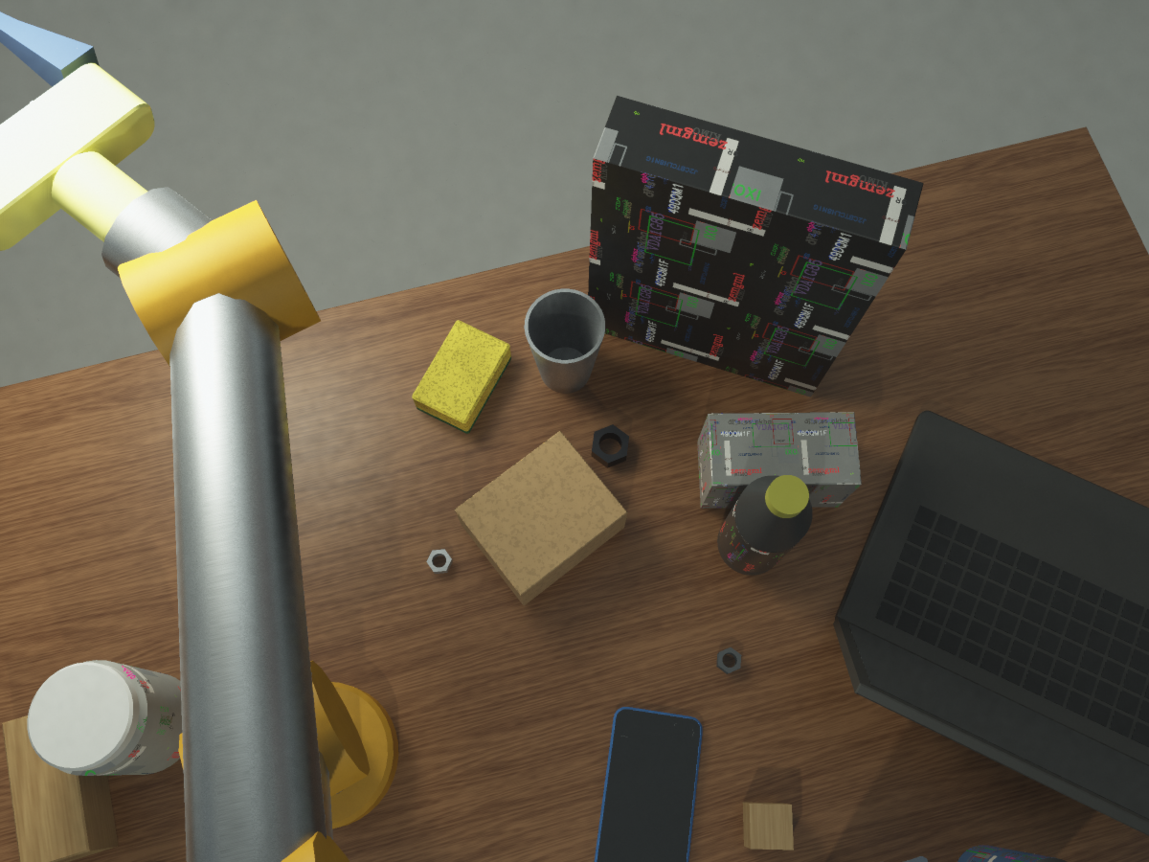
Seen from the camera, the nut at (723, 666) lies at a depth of 88 centimetres.
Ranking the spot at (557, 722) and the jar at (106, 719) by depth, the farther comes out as the spot at (557, 722).
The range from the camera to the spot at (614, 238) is 81 centimetres.
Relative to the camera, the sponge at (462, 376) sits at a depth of 94 centimetres.
